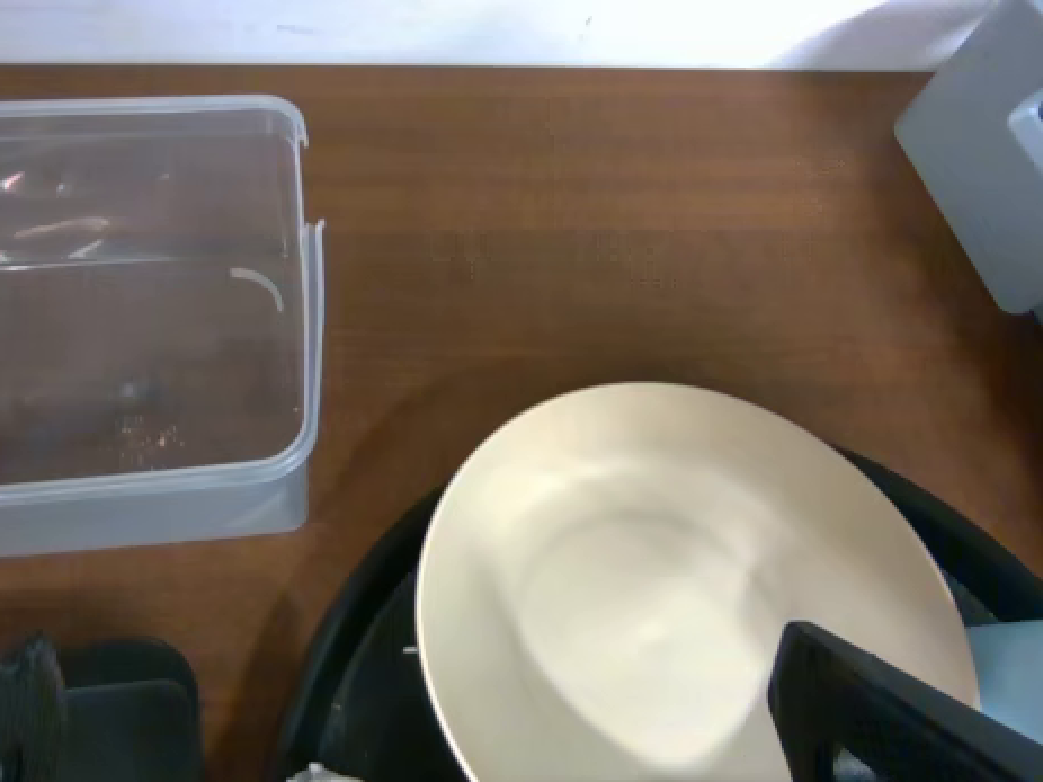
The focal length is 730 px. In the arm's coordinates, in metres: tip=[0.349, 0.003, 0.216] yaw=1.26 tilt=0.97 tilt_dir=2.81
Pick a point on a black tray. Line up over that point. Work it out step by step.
Black tray: at (359, 724)
Spot straight below the gripper: (398, 772)
Offset right in the picture ≈ -0.017 m
Offset up in the picture ≈ 0.018 m
Picture right, in the arm's axes = (cos(yaw), sin(yaw)) = (cos(1.26), sin(1.26)) = (0.306, 0.952)
Picture up, in the arm's axes = (-sin(yaw), cos(yaw)) = (-0.952, 0.306)
Move = offset right × picture right + offset up × picture up = -0.017 × (0.306, 0.952) + 0.018 × (-0.952, 0.306) = (-0.022, -0.011) m
Target = tip + move = (0.349, 0.003) + (-0.022, -0.011) = (0.327, -0.008) m
Distance to move = √((-0.022)² + (-0.011)²) = 0.025 m
Lined up before the move (within 0.02 m)? 0.025 ≥ 0.02, so no
